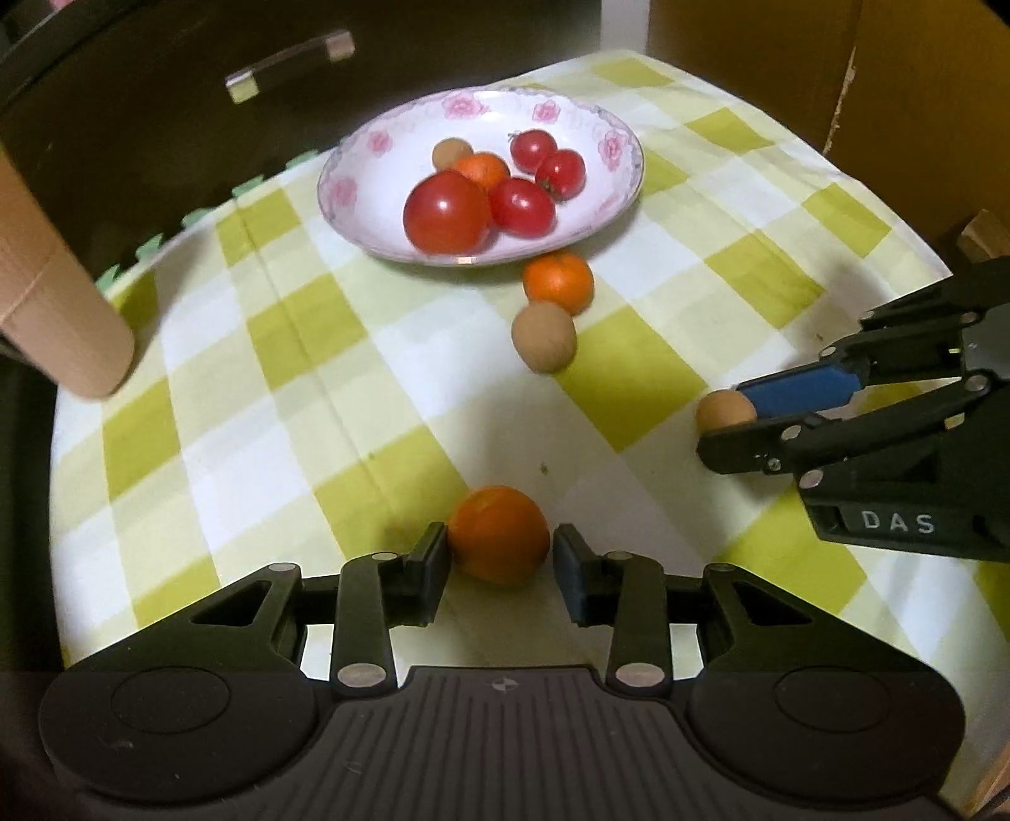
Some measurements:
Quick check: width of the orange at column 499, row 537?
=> 3.1 cm
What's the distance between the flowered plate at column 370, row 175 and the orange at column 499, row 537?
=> 22.8 cm
